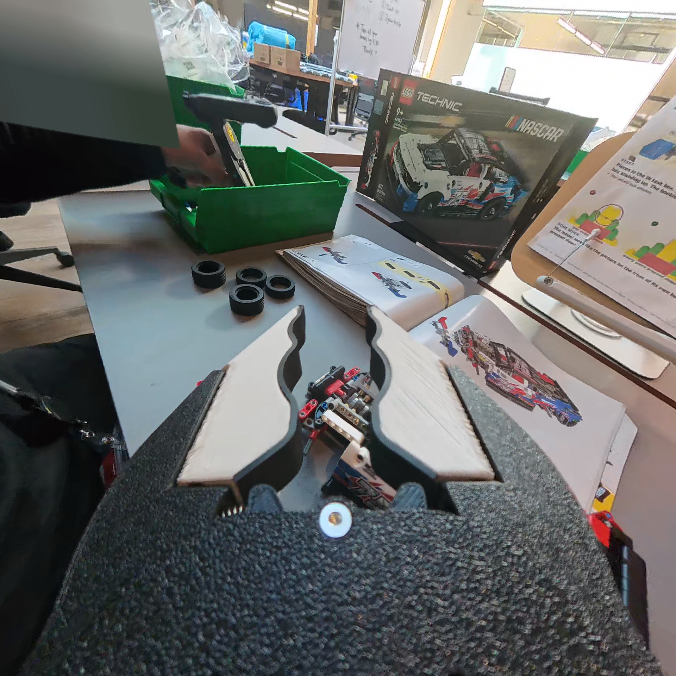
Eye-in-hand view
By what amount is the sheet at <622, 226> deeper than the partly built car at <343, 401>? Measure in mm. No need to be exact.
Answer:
130 mm
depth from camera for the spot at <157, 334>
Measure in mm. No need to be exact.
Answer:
321 mm
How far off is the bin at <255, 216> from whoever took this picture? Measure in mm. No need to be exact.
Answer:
453 mm
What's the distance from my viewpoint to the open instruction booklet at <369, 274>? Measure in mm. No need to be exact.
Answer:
435 mm
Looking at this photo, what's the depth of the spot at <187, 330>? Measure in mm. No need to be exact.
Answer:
331 mm
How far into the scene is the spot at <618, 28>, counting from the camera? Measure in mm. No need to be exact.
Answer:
4491 mm
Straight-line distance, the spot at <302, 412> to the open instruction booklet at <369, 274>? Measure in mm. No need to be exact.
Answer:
257 mm
